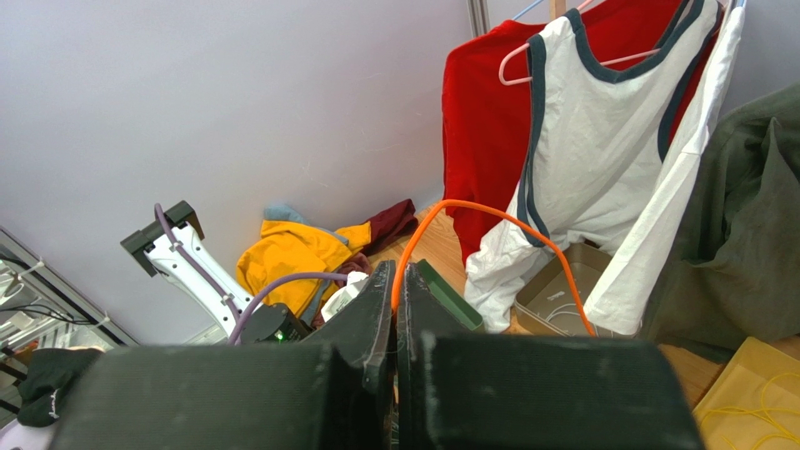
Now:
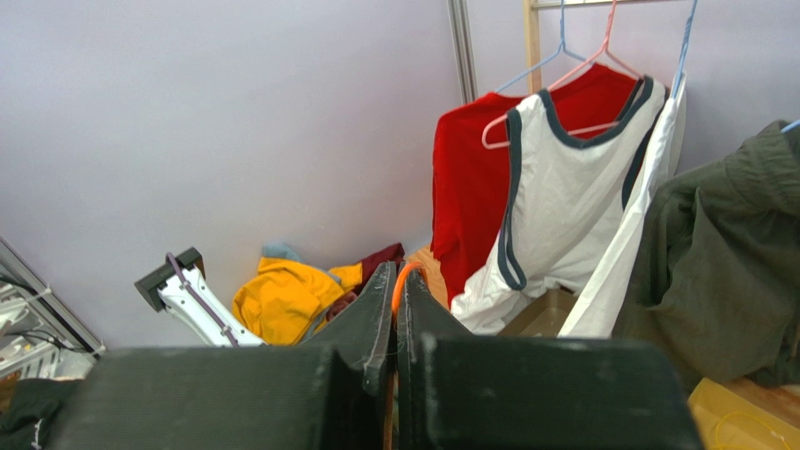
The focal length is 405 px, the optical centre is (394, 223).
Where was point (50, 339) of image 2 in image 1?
[51, 313]
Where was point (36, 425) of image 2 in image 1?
[52, 395]
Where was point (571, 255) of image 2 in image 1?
[598, 206]
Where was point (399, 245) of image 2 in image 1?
[408, 201]
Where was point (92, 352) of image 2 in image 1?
[97, 324]
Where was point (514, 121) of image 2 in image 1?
[537, 50]
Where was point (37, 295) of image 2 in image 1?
[30, 269]
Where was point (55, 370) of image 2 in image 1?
[70, 340]
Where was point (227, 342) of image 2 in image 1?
[229, 313]
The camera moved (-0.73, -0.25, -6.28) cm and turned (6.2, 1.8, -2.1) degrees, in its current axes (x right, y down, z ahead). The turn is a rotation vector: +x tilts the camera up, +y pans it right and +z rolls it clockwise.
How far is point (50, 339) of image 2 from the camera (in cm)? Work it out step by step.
In image 1: (51, 313)
Lens distortion: small
With the camera's turn undone = (51, 313) rotated by (-6.2, -1.8, 2.1) degrees = (14, 350)
Parallax in x = 14 - 50 = -36 px
Pixels from centre = 14 - 394 = -380 px
Depth = (focal length · move right - pixels from centre · move ahead) / parallax = (405 · (-0.73) - (-380) · (-6.28)) / (-36) = (-295.65 - 2386.4) / (-36) = -2682.05 / (-36) = 74.5 cm
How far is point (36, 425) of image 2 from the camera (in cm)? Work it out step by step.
In image 1: (52, 395)
Lens distortion: small
With the camera's turn undone = (52, 395) rotated by (-6.2, -1.8, 2.1) degrees = (3, 441)
Parallax in x = 3 - 36 = -33 px
Pixels from centre = 3 - 394 = -391 px
Depth = (focal length · move right - pixels from centre · move ahead) / parallax = (405 · (-0.73) - (-391) · (-6.28)) / (-33) = (-295.65 - 2455.48) / (-33) = -2751.13 / (-33) = 83.4 cm
